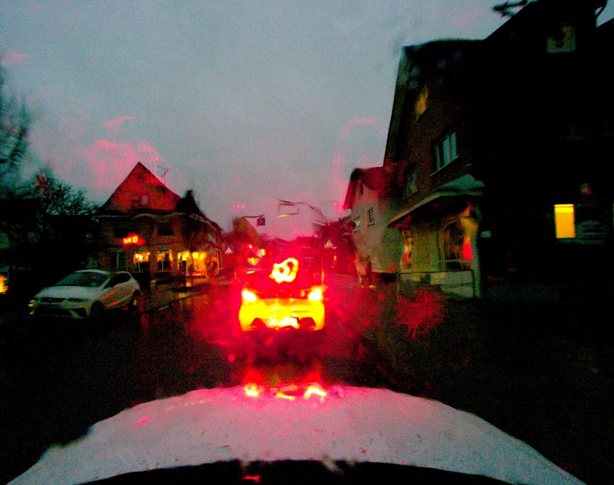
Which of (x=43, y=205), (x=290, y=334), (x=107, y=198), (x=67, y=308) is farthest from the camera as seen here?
(x=107, y=198)

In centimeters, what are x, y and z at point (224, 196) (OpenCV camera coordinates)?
(-764, -420, 3011)

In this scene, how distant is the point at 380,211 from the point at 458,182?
1294 cm

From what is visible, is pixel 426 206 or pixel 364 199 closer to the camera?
pixel 426 206

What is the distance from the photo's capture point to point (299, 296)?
6.09 meters

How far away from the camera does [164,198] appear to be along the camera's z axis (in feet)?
118

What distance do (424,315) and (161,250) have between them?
3252cm

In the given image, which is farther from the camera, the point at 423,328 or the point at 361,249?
the point at 361,249

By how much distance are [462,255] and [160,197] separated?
33079mm

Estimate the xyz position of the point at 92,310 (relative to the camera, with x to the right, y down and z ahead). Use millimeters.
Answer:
(-6287, 1967, 9055)

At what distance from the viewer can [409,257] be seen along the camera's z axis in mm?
17959

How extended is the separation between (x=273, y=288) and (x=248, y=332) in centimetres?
92

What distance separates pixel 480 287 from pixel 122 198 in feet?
119

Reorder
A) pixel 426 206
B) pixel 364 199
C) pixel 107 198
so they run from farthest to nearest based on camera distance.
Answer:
1. pixel 107 198
2. pixel 364 199
3. pixel 426 206

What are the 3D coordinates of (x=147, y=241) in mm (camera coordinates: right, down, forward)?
(-17778, -78, 35279)

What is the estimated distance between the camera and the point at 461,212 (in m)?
11.7

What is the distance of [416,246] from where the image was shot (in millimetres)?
16061

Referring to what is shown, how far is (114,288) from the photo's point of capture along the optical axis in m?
10.3

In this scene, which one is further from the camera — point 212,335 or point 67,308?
point 67,308

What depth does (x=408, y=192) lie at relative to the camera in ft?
57.3

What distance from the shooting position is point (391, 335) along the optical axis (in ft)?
21.3

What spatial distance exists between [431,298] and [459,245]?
233 centimetres

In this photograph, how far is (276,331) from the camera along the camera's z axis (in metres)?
5.86
